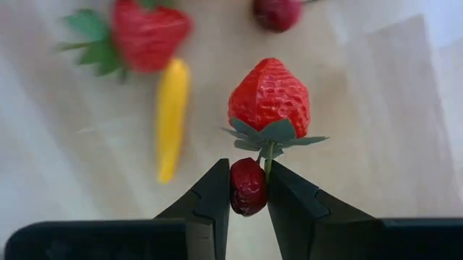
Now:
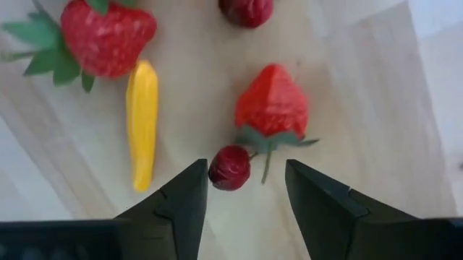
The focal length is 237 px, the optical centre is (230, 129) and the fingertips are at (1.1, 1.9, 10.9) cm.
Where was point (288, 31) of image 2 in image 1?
[312, 37]
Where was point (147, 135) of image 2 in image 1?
[175, 130]
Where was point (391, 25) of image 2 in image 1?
[406, 35]
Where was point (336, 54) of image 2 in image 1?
[355, 59]
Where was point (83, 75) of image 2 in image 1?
[124, 68]
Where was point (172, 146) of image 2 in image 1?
[197, 142]
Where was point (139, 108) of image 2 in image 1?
[170, 103]
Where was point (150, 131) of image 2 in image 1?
[178, 127]
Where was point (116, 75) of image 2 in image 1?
[153, 70]
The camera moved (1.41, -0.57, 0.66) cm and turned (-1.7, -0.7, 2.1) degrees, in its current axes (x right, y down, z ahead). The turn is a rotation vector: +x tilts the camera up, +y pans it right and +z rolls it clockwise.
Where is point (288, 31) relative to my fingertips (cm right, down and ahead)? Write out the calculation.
Match in image 1: (312, 37)
Lens distortion: small
Without the rotation = (312, 37) rotated by (1.7, 0.7, -2.1) degrees = (313, 25)
Disparity in x = 313 - 288 = 25 px
Pixels from centre = 313 - 230 = 83 px
Depth = (focal length × move right - pixels from centre × move ahead) / disparity = (237 × 1.41 - 83 × 0.66) / 25 = (334.17 - 54.78) / 25 = 279.39 / 25 = 11.2 cm
Right of the camera = (x - centre x) × depth / focal length = (288 - 230) × 11.2 / 237 = 2.7 cm
Down from the camera = (y - centre y) × depth / focal length = (31 - 129) × 11.2 / 237 = -4.6 cm
Offset = (right, down, depth) - fingertips = (2.7, -4.6, 11.2) - (1.1, 1.9, 10.9) = (1.6, -6.5, 0.3) cm
Between the fingers? no
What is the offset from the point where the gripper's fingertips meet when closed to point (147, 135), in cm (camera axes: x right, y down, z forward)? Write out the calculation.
Match in image 1: (175, 130)
Lens distortion: small
Without the rotation = (175, 130) rotated by (1.7, 0.7, -2.1) degrees = (178, 125)
Disparity in x = 178 - 147 = 31 px
Pixels from centre = 178 - 230 = -52 px
Depth = (focal length × move right - pixels from centre × move ahead) / disparity = (237 × 1.41 - (-52) × 0.66) / 31 = (334.17 - (-34.32)) / 31 = 368.49 / 31 = 11.9 cm
Right of the camera = (x - centre x) × depth / focal length = (147 - 230) × 11.9 / 237 = -4.2 cm
Down from the camera = (y - centre y) × depth / focal length = (135 - 129) × 11.9 / 237 = 0.3 cm
Offset = (right, down, depth) - fingertips = (-4.2, 0.3, 11.9) - (1.1, 1.9, 10.9) = (-5.3, -1.6, 1.0) cm
Between the fingers? no
